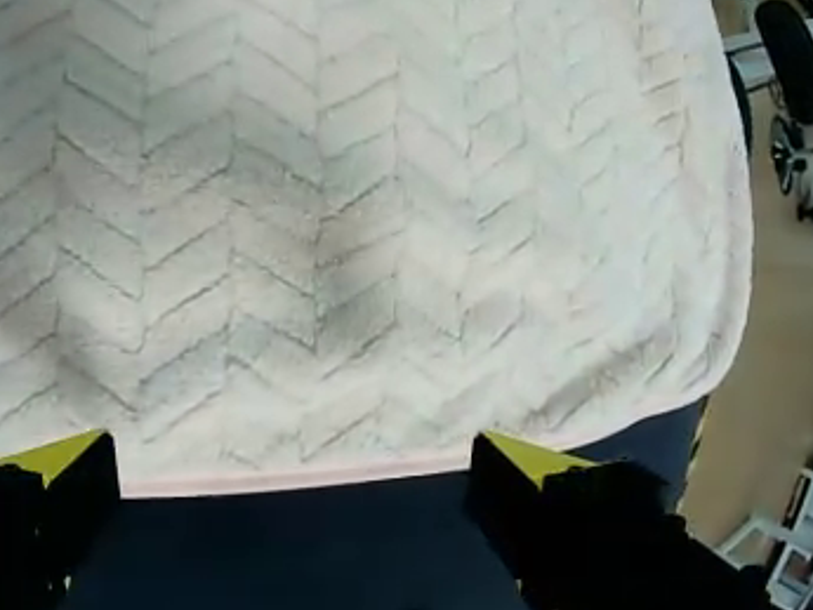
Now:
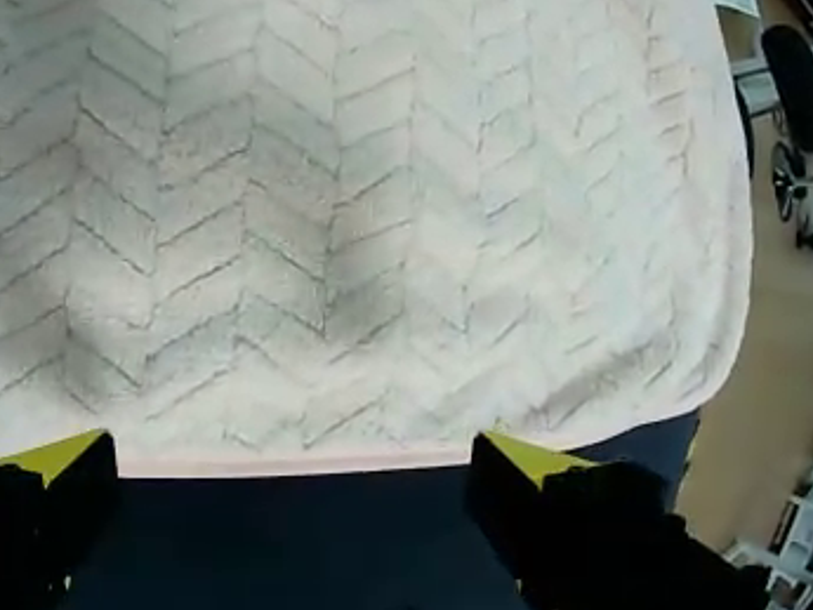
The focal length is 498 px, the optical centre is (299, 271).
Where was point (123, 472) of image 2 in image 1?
[124, 487]
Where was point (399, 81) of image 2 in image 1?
[382, 87]
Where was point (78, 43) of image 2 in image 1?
[54, 69]
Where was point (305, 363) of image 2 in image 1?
[297, 380]
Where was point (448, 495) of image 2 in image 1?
[449, 498]
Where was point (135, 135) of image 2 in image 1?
[115, 160]
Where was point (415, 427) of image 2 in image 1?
[413, 436]
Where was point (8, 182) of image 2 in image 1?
out of view
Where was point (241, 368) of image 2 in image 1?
[234, 388]
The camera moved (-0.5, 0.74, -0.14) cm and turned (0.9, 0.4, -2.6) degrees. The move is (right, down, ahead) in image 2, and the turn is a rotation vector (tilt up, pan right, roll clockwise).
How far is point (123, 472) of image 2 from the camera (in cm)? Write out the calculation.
In image 1: (124, 487)
Lens distortion: too large to triangulate
Depth ≈ 14.4 cm
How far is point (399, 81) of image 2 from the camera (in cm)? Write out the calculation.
In image 1: (382, 87)
Lens distortion: too large to triangulate
Depth ≈ 16.0 cm
